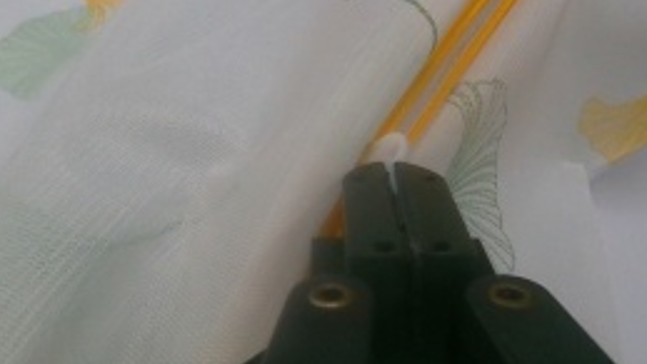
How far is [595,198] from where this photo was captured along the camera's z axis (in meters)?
0.205

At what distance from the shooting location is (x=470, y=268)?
0.077 metres

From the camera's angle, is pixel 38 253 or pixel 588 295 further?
pixel 588 295

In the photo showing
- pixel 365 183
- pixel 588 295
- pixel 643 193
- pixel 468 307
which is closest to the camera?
pixel 468 307

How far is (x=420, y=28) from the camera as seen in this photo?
0.426 ft

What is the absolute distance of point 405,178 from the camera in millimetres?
104

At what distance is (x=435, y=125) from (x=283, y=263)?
0.054 meters

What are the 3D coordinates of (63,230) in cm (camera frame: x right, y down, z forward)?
(-6.1, 1.1, 12.9)

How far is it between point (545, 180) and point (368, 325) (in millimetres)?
142

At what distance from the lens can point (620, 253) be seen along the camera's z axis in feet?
0.620

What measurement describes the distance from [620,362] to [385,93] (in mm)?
113

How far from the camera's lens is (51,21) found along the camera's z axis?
0.199m

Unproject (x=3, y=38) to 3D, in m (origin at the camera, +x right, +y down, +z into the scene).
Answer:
(-0.110, -0.050, 0.188)

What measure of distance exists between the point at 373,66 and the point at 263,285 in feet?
0.175

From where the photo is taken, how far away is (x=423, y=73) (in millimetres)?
133

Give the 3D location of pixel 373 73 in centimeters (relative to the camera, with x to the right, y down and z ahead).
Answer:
(1.1, -2.4, 12.0)

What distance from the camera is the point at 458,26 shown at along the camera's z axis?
140 millimetres

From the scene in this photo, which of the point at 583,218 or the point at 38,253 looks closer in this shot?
the point at 38,253

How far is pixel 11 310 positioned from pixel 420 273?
86 millimetres

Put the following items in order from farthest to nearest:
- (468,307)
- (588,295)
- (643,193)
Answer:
(643,193), (588,295), (468,307)

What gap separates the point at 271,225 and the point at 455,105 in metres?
0.061

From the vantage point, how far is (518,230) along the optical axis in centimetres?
17.7

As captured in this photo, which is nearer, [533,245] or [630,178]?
[533,245]
